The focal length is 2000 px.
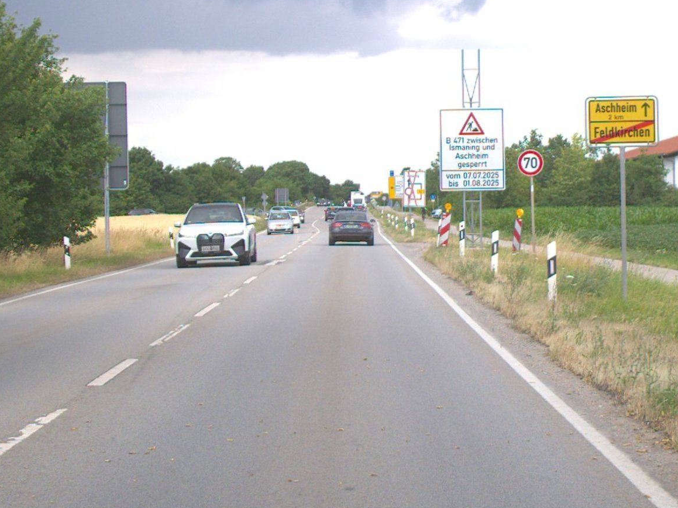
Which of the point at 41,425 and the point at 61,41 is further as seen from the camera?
the point at 61,41

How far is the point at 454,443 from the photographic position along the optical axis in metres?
13.1

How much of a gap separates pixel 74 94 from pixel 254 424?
40.2 m

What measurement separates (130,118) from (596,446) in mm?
53714

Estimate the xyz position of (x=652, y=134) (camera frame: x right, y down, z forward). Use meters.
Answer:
(4.23, -1.61, 26.97)

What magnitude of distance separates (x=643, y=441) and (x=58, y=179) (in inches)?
1600

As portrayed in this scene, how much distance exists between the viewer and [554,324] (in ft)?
79.8

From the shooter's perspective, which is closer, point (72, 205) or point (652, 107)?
point (652, 107)

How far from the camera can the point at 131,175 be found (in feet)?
215

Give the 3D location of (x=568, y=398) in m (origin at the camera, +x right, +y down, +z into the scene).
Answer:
(1.86, 1.17, 16.27)

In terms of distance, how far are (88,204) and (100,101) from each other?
10.9ft

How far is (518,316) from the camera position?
1093 inches

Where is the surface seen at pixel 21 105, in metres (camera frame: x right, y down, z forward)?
(-7.04, -3.29, 44.65)

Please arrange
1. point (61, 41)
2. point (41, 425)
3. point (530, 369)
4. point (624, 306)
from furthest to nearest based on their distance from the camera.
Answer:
point (61, 41) → point (624, 306) → point (530, 369) → point (41, 425)

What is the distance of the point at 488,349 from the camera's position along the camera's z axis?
21759mm

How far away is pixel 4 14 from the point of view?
44650 mm

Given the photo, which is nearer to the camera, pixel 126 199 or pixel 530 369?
pixel 530 369

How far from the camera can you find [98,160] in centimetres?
5353

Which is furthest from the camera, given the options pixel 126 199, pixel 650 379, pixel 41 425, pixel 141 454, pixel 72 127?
pixel 126 199

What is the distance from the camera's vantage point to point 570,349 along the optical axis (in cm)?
2056

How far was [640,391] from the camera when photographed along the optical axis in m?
15.4

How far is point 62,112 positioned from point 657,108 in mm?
21473

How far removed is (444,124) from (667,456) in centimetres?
4923
